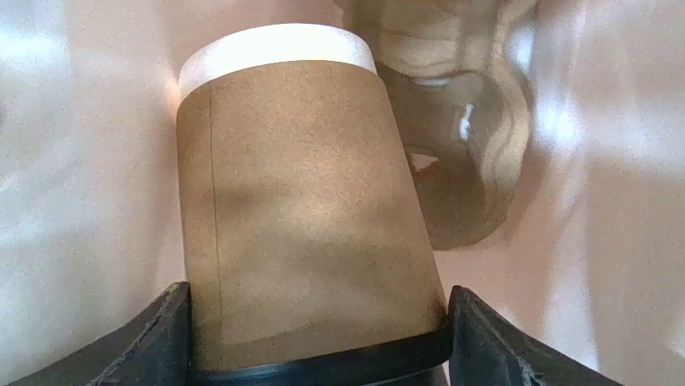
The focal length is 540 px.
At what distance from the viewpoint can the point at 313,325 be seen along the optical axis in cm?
11.7

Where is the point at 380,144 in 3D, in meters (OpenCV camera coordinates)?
(0.010, -0.013, 0.152)

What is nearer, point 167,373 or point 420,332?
point 167,373

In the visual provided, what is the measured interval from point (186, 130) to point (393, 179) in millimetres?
62

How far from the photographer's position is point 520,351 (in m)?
0.097

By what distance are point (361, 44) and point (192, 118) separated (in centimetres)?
5.9

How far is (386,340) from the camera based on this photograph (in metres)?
0.118

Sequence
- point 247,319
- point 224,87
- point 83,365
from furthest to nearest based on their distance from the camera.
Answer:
point 224,87
point 247,319
point 83,365

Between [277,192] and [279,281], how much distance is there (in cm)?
2.3

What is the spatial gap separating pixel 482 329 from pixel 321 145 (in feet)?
0.201

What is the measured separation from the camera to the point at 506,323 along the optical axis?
0.375 feet

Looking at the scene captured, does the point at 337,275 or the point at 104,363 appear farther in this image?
the point at 337,275

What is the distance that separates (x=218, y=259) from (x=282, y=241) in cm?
1.7

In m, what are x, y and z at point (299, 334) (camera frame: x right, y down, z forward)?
(-0.010, 0.031, 0.116)

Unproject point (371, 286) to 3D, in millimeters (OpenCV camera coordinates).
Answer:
(7, 22, 123)

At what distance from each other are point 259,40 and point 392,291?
3.24 inches

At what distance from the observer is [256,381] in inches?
4.37

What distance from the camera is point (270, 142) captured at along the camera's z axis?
139mm

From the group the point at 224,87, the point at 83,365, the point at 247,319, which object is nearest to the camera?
the point at 83,365

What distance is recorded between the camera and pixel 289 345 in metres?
0.115

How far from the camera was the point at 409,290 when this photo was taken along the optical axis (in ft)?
0.422

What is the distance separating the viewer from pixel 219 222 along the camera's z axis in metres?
0.134

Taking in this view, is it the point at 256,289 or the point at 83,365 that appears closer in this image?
the point at 83,365
